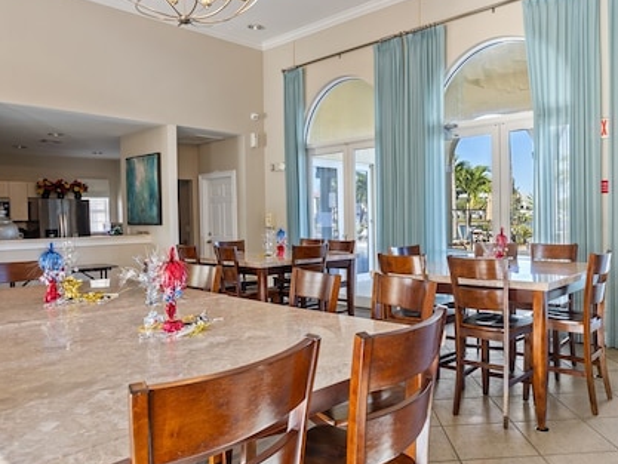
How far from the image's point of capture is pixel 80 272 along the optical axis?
6318 millimetres

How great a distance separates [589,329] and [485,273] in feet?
2.55

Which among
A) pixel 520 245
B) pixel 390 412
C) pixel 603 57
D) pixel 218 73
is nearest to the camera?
pixel 390 412

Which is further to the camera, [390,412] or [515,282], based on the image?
[515,282]

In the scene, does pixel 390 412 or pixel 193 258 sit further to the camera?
pixel 193 258

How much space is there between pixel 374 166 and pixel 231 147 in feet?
8.38

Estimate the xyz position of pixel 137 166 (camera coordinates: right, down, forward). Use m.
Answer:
(-2.54, -1.00, 7.32)

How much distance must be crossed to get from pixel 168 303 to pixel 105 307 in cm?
66

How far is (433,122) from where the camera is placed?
522 cm

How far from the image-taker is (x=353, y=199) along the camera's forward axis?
21.9 feet

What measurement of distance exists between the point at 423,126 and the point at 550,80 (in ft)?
4.91

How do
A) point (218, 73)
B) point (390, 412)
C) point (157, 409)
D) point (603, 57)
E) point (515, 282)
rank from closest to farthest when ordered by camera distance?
point (157, 409)
point (390, 412)
point (515, 282)
point (603, 57)
point (218, 73)

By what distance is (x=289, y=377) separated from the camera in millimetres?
974

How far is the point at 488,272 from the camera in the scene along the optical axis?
2651 mm

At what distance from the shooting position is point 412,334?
118cm

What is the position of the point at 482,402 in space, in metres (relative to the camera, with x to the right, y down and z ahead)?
(1.16, 1.13, 3.04)

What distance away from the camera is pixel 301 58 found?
6.96 meters

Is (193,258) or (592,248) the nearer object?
(592,248)

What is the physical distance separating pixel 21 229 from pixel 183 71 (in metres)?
6.49

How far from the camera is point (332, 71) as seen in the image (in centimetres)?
652

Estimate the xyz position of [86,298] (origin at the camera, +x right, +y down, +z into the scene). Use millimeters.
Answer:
(-1073, 319, 2466)

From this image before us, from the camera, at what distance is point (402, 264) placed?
303 cm

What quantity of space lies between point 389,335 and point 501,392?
2532 mm
